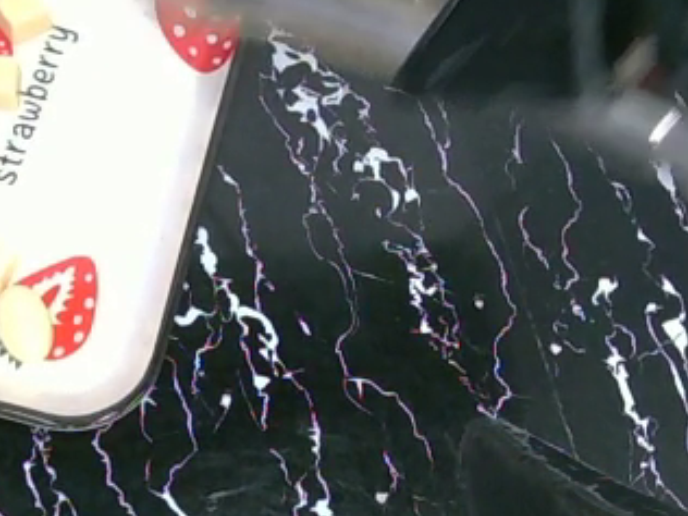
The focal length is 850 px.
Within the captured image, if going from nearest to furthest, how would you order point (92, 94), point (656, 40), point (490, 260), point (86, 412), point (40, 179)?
point (656, 40) < point (86, 412) < point (40, 179) < point (92, 94) < point (490, 260)

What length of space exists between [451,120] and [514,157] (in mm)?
44

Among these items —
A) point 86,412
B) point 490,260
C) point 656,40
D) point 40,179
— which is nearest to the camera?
point 656,40

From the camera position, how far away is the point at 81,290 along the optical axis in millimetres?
412

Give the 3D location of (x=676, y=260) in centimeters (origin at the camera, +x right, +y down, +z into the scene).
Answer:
(19.7, 0.3, 53.8)

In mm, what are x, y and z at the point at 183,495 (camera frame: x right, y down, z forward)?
(-75, 112, 388)

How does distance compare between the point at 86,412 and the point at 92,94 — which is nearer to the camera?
the point at 86,412

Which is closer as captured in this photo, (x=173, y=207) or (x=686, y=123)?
(x=686, y=123)

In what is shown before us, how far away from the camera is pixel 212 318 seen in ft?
1.42

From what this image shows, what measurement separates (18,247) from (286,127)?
169 millimetres

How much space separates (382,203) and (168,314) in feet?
0.48

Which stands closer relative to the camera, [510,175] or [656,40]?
[656,40]

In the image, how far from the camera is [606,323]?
50.3cm

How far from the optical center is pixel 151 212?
0.44 metres

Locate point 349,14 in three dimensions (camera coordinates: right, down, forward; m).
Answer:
(0.001, -0.093, 0.336)

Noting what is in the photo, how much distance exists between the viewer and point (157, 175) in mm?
454

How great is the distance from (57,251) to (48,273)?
13 millimetres

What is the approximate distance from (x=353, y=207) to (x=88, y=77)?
16.6cm

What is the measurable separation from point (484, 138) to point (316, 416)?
0.21 metres

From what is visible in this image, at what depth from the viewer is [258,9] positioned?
354mm

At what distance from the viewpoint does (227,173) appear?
0.47 metres

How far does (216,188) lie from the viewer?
0.47 metres

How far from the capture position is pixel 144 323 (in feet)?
1.35
